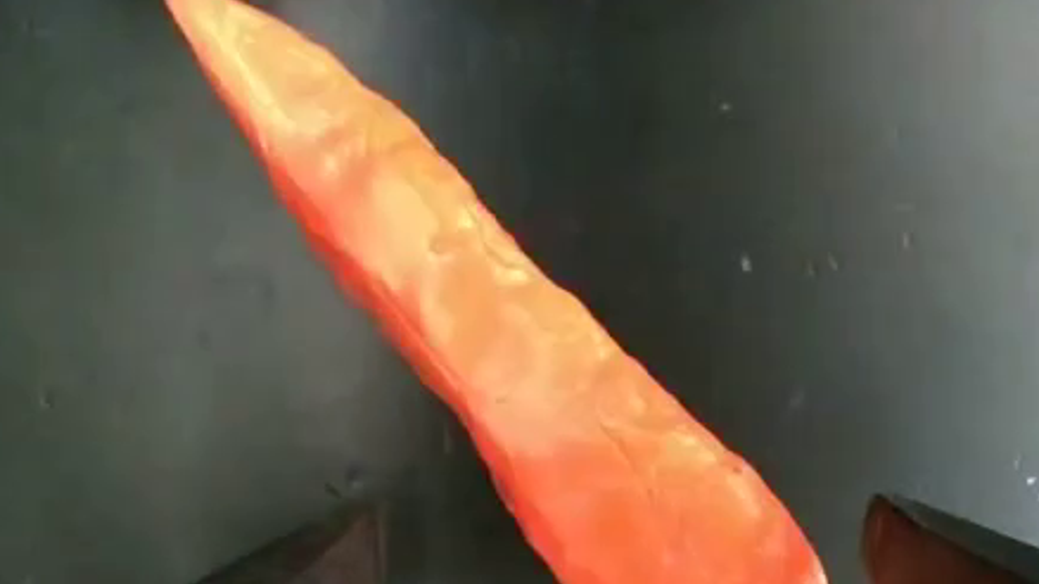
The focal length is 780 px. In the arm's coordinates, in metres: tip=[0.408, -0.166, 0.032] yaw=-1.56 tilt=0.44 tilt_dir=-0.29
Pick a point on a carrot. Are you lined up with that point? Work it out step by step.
Carrot: at (504, 395)
Spot straight below the gripper: (639, 527)
Error right in the image ≈ -0.020 m
Error up in the image ≈ 0.019 m
Image right, in the arm's axes = (cos(yaw), sin(yaw)) = (cos(-1.56), sin(-1.56)) = (0.011, -1.000)
Image up, in the arm's axes = (-sin(yaw), cos(yaw)) = (1.000, 0.011)
Move = error right × image right + error up × image up = -0.020 × (0.011, -1.000) + 0.019 × (1.000, 0.011) = (0.019, 0.020) m
Goal = tip + move = (0.408, -0.166) + (0.019, 0.020) = (0.427, -0.146) m
Length of the move = √(0.019² + 0.020²) = 0.028 m
Lined up (within 0.02 m)? 0.028 ≥ 0.02, so no
